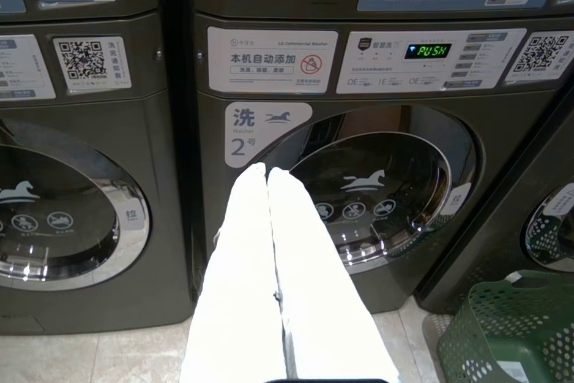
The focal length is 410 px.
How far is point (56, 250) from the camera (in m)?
0.968
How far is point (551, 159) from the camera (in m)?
0.839
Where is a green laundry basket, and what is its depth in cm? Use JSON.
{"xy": [530, 344], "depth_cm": 126.9}
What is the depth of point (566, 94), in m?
0.764
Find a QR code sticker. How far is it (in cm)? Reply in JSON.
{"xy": [92, 56], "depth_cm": 60.5}
